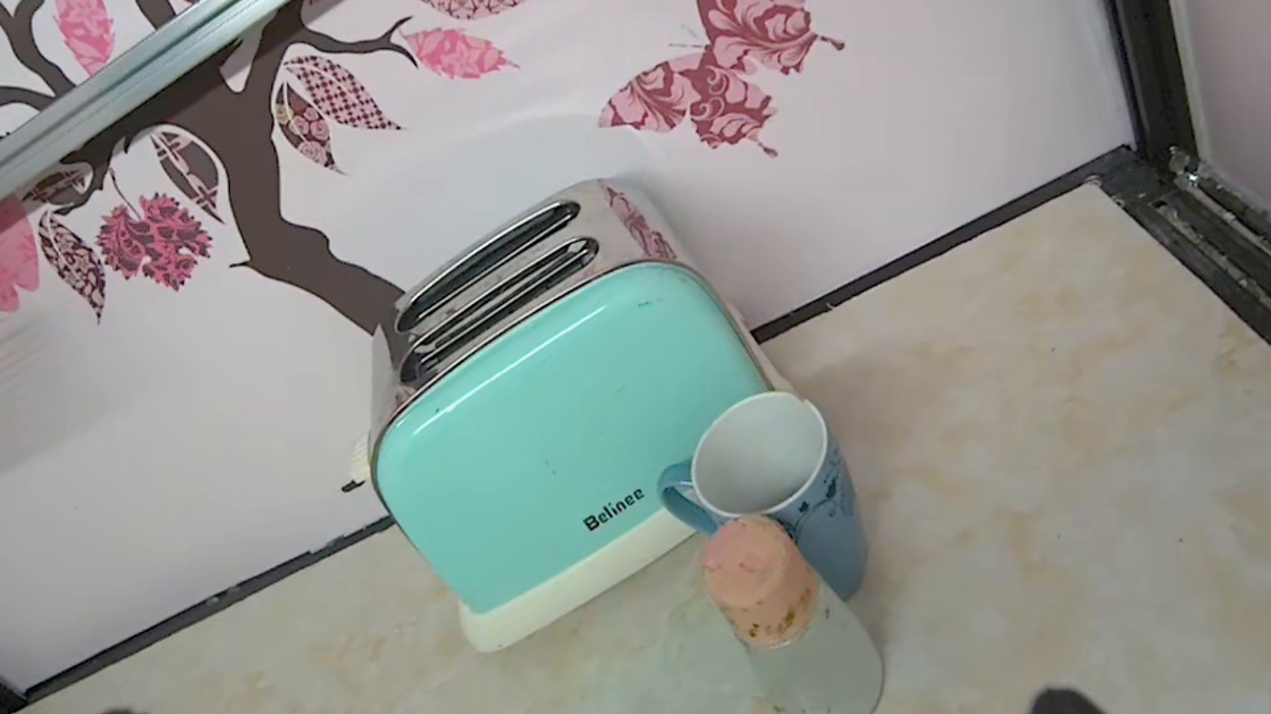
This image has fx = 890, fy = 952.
camera range to the mint toaster: 54 centimetres
width of the mint toaster: 24 centimetres
